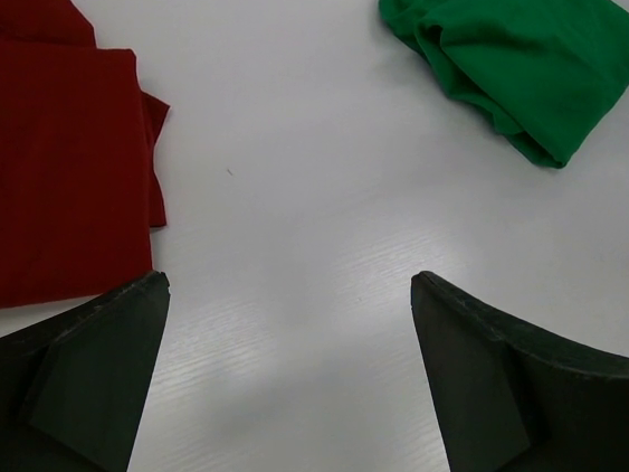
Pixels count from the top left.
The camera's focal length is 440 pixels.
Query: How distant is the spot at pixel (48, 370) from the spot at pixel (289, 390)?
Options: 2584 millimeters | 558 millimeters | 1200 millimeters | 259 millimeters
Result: 259 millimeters
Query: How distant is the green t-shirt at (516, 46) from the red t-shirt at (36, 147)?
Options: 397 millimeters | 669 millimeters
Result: 397 millimeters
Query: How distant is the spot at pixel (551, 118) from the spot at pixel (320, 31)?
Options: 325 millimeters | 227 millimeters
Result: 227 millimeters
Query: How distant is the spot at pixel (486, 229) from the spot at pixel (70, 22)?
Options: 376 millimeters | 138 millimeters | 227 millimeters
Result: 376 millimeters
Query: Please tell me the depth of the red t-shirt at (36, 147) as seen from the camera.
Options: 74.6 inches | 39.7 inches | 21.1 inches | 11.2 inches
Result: 11.2 inches
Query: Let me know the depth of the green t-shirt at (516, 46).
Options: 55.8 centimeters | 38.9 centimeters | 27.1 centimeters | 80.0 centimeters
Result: 38.9 centimeters
